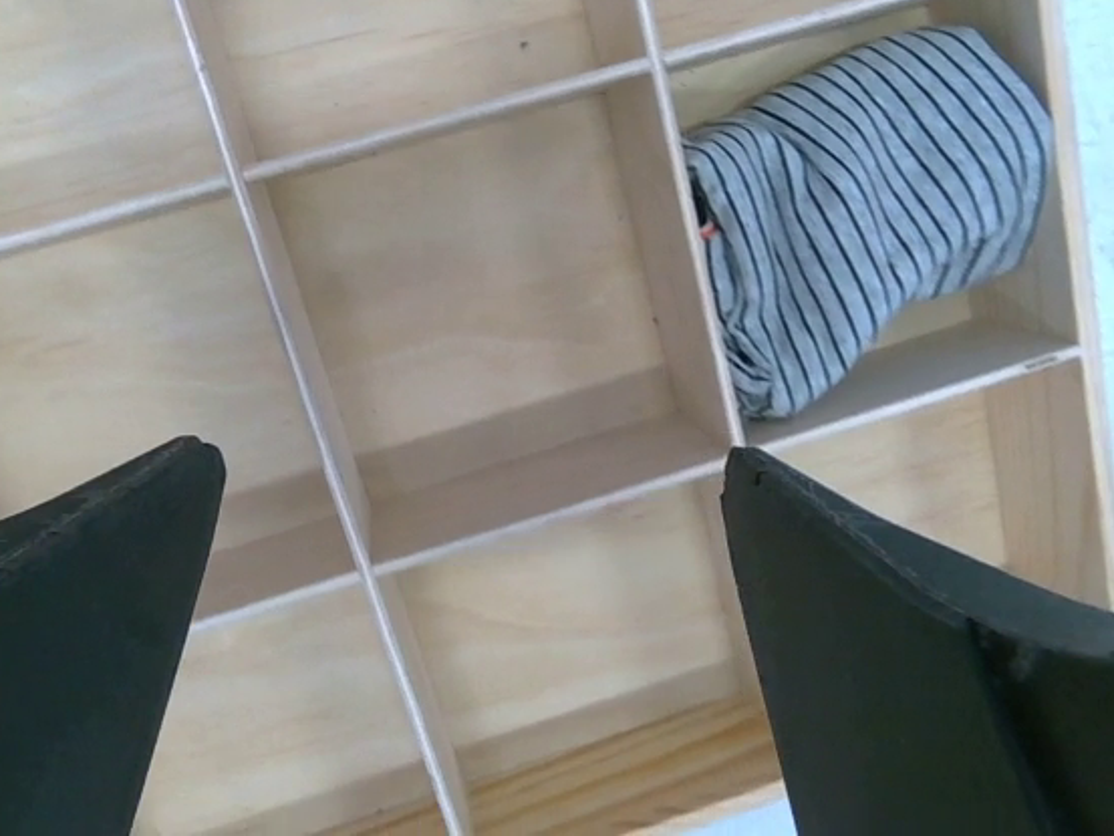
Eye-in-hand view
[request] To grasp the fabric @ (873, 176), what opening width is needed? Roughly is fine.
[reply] Approx. 7 cm.
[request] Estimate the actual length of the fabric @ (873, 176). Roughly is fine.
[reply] Approx. 10 cm.
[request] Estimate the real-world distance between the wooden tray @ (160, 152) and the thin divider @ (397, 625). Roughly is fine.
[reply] Approx. 15 cm.
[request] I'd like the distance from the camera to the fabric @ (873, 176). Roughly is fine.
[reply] Approx. 24 cm.
